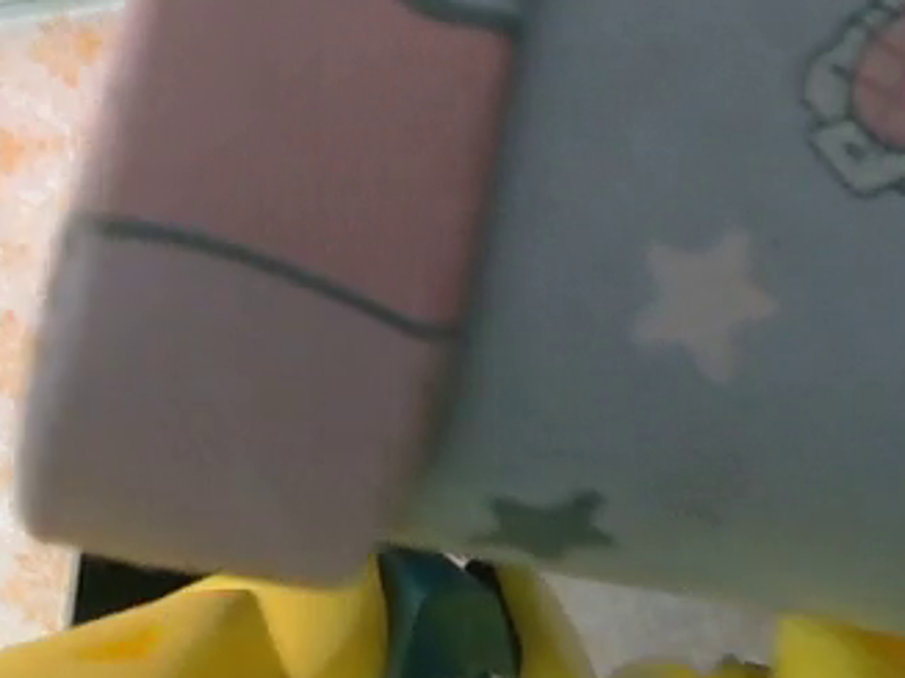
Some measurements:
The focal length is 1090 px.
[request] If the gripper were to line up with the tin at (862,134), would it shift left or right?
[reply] Right.
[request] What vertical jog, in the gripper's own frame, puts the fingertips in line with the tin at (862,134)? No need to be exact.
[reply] 53 millimetres up.
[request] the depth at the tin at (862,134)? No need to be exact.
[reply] Approx. 54 millimetres.
